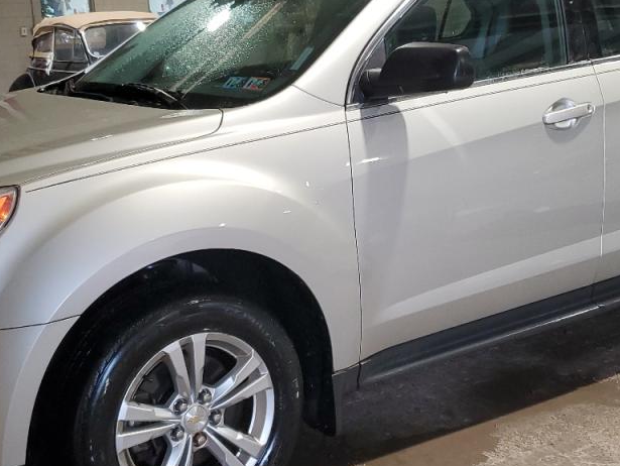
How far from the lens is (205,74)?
3062mm

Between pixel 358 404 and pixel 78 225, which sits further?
pixel 358 404

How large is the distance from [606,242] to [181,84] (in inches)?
58.6

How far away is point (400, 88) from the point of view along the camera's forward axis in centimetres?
278

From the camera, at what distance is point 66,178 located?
2.38m

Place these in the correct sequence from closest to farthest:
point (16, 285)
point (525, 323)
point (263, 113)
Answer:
point (16, 285), point (263, 113), point (525, 323)

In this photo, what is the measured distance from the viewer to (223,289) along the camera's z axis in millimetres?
2635

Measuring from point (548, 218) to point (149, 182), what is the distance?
135 centimetres

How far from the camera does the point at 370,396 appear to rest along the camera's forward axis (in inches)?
144

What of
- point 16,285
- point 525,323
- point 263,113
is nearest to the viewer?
point 16,285

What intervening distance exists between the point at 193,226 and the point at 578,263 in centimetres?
143

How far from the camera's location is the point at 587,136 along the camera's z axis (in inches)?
126

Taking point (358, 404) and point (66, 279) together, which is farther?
point (358, 404)

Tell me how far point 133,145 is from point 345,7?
85 cm

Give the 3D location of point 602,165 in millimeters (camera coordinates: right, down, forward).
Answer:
(949, -217, 3244)

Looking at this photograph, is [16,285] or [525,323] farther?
[525,323]

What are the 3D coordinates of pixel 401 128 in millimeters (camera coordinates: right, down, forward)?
(260, -296, 2841)

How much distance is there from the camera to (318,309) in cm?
275

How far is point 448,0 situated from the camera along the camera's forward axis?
121 inches

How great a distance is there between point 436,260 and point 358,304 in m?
0.30

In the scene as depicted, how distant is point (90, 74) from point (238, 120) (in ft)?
3.71

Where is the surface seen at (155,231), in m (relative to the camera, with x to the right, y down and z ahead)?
(-0.37, 0.00, 2.42)

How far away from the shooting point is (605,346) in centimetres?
401
